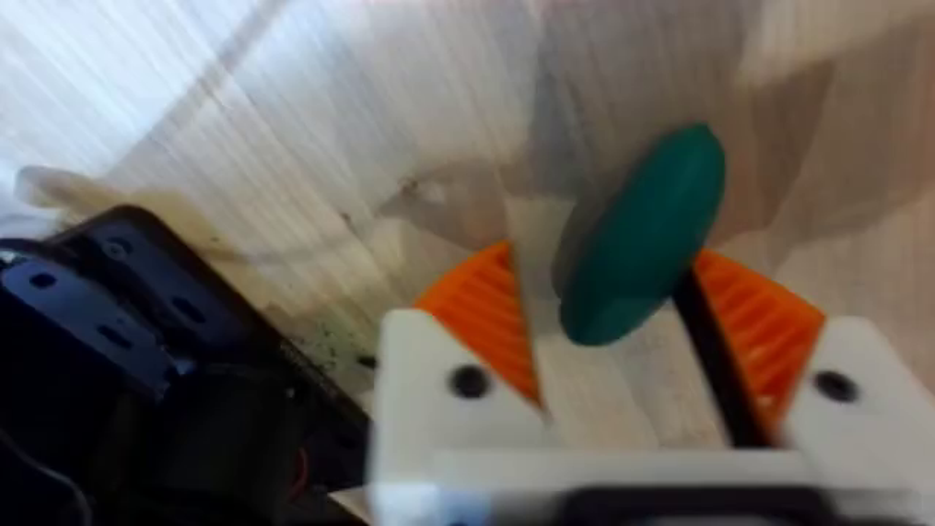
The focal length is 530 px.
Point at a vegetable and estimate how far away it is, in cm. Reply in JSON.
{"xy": [642, 234], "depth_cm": 17.2}
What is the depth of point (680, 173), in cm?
18.2
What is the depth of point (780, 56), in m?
0.161
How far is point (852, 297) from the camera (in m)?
0.211
